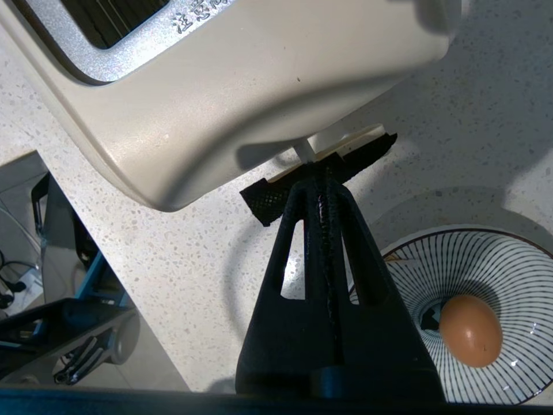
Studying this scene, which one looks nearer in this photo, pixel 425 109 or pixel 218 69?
pixel 218 69

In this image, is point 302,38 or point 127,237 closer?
point 302,38

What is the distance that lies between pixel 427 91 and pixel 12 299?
1739mm

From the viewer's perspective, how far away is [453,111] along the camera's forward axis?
0.261m

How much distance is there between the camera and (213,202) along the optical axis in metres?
0.302

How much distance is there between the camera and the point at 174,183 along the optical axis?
0.123 m

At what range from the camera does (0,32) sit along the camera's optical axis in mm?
108

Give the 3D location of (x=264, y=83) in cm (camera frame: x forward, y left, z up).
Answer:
(10.6, 0.3, 3.5)

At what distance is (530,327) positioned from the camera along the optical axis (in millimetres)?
300

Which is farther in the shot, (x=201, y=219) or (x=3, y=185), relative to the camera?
(x=3, y=185)

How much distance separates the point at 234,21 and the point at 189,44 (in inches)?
0.56

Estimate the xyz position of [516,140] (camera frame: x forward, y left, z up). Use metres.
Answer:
(0.263, -0.172, 0.048)

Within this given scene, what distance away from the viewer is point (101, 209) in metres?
0.313

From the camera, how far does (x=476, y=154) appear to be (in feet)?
0.882

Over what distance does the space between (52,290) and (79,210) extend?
0.985 meters

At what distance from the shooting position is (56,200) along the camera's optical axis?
1.037m

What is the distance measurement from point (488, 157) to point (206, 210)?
0.217 m

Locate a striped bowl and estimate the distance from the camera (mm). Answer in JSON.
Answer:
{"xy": [541, 271], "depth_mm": 275}
